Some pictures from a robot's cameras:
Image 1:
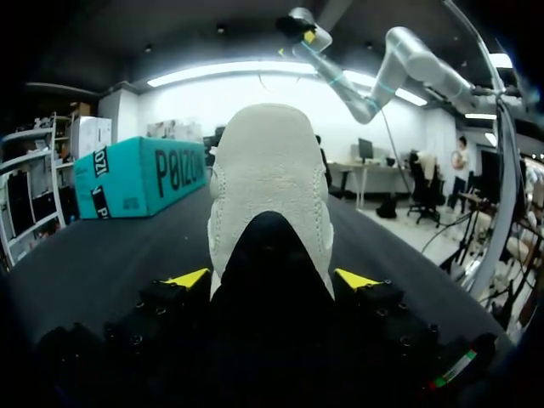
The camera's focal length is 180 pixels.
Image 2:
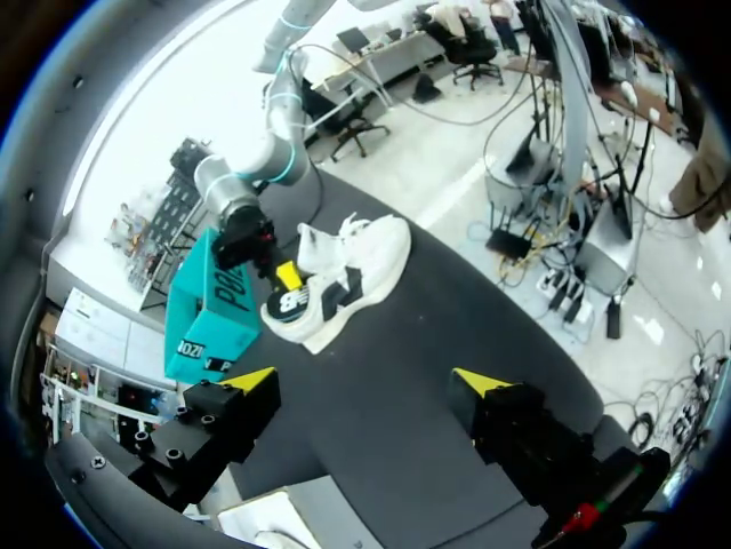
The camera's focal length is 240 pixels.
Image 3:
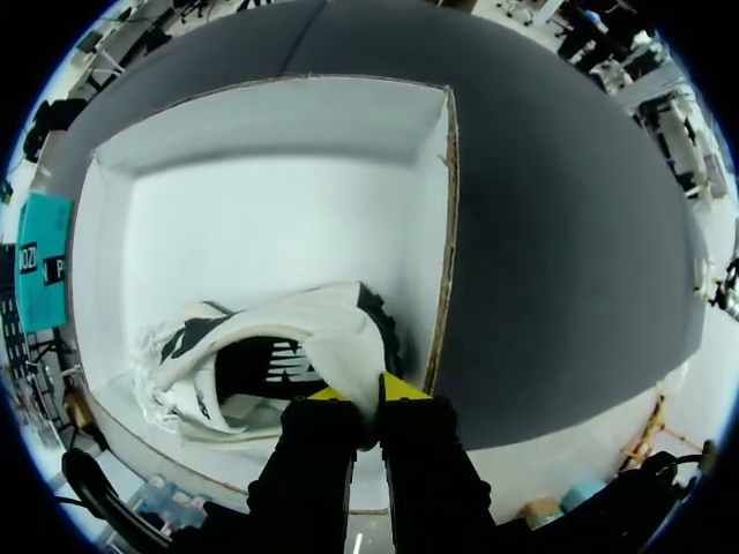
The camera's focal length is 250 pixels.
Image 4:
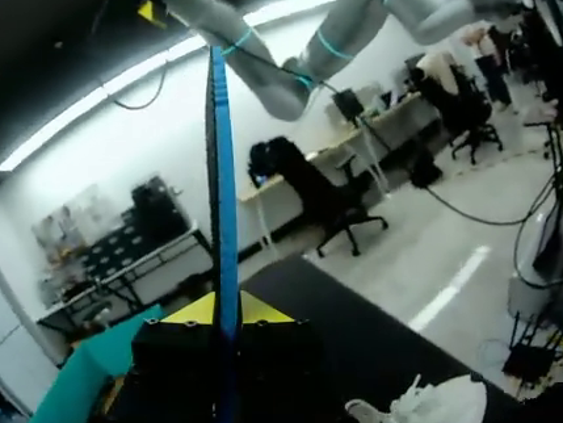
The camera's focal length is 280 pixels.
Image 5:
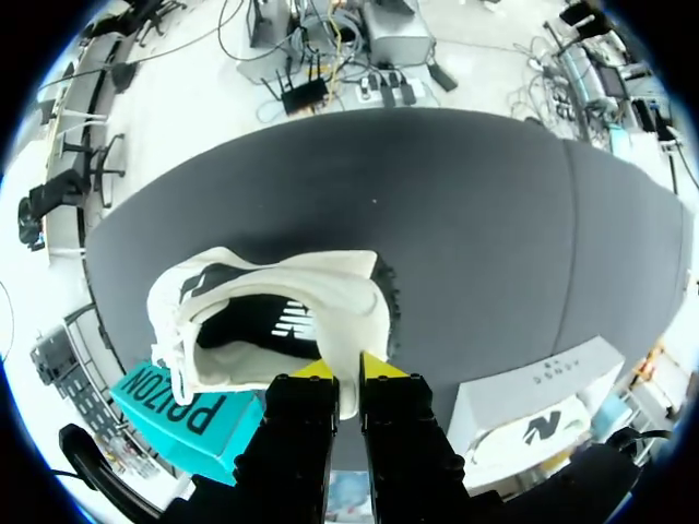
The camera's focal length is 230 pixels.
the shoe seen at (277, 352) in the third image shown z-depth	0.16 m
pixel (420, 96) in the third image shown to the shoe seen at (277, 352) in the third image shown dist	0.20 m
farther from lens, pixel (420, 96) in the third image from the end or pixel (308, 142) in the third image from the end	Pixel (308, 142) in the third image from the end
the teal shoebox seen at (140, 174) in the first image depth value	0.26 m
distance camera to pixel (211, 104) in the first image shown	2.76 m
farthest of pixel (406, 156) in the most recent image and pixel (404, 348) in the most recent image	Pixel (404, 348) in the most recent image
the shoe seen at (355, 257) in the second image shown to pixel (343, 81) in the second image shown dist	2.89 m
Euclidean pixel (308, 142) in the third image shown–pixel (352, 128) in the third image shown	0.05 m
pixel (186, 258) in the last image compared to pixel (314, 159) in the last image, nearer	Pixel (314, 159) in the last image
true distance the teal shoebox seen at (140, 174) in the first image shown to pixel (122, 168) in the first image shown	0.05 m
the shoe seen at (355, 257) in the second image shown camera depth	0.37 m
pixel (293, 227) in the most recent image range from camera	0.27 m
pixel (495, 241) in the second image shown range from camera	0.99 m
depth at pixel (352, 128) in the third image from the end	0.16 m
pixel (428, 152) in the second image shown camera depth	1.69 m
